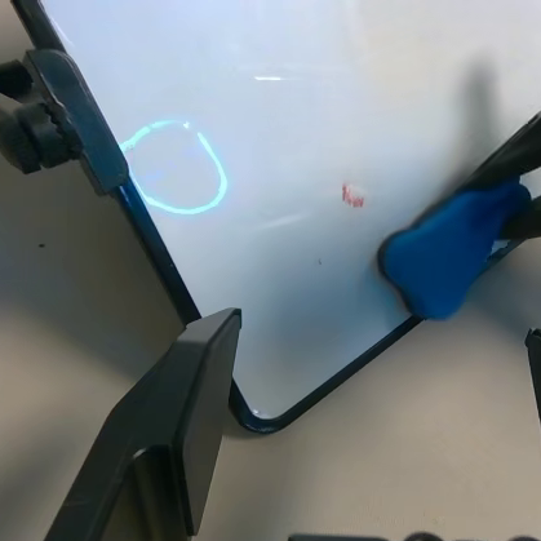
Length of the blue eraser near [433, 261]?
The longest visible dimension of the blue eraser near [433, 261] is 6 cm.
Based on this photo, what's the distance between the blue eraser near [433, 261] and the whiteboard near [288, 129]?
The Euclidean distance from the blue eraser near [433, 261] to the whiteboard near [288, 129] measures 8 cm.
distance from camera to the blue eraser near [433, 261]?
Measured from the camera, the blue eraser near [433, 261] is 22 cm away.
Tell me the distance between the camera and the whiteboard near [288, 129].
From the lens, the whiteboard near [288, 129] is about 18 cm away.
